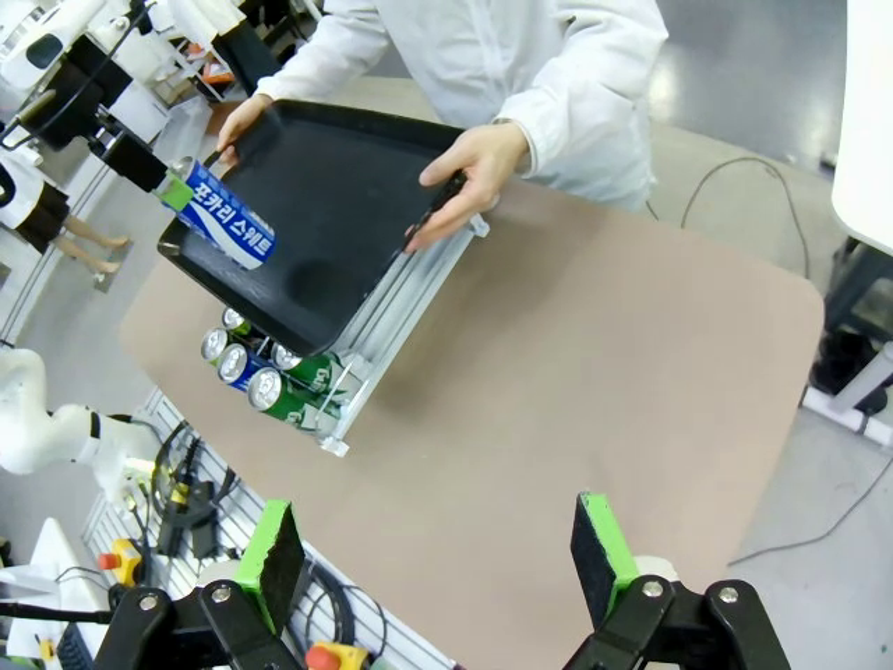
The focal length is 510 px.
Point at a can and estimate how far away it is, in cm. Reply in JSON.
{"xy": [274, 394], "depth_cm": 56.0}
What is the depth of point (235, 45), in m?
1.016
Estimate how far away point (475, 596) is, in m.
0.554
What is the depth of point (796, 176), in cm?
134.5
